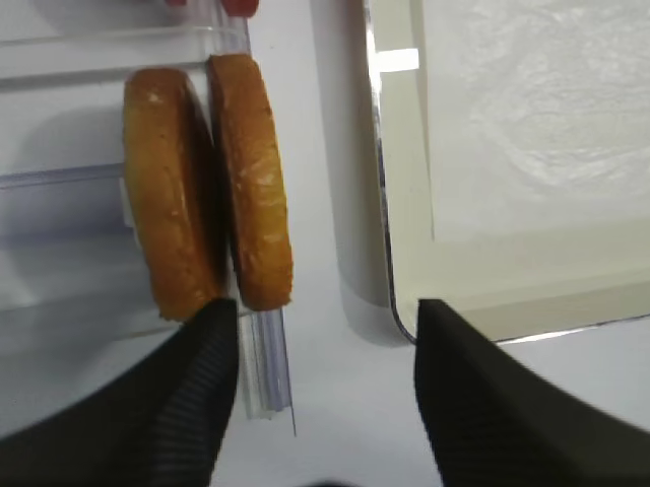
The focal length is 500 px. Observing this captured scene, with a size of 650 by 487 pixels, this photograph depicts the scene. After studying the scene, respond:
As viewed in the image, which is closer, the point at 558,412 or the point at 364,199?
the point at 558,412

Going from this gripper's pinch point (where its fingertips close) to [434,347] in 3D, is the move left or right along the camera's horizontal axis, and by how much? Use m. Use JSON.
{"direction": "right", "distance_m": 0.021}

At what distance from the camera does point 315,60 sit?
0.814ft

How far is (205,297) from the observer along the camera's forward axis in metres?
0.163

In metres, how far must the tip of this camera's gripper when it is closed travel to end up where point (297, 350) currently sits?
0.154

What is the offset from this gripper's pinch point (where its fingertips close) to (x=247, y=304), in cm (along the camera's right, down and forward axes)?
(-2.8, 0.1, 5.2)

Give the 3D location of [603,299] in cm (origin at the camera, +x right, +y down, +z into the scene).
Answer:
(15.8, 4.5, 28.5)

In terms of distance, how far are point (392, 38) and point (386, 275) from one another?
0.123 meters

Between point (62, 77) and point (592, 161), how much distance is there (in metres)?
0.274

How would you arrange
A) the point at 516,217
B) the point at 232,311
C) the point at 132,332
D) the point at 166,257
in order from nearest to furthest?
the point at 232,311 < the point at 166,257 < the point at 132,332 < the point at 516,217

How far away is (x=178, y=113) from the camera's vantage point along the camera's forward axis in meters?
0.157

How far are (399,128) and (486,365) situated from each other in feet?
0.610

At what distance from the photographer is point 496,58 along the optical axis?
0.259 m

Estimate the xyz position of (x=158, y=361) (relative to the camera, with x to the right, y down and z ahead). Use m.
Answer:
(-0.029, 0.024, 0.087)

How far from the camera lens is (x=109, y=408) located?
71 mm

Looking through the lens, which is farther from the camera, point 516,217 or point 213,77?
point 516,217

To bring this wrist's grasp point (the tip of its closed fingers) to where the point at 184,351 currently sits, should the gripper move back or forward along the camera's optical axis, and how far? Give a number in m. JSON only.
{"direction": "back", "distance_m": 0.031}

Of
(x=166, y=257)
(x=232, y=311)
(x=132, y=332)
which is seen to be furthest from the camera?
(x=132, y=332)

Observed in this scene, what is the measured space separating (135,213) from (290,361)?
0.148 metres

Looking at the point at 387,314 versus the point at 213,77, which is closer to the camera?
the point at 213,77

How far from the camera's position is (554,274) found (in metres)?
0.283

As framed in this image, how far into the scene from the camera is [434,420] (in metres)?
0.105

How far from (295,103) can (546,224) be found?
6.05 inches

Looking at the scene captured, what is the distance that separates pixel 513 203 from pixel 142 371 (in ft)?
0.768

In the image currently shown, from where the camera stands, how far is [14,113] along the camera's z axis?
0.231 meters

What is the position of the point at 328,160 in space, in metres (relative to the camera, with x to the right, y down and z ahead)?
(0.001, -0.031, 0.256)

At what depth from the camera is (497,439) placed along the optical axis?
7.1cm
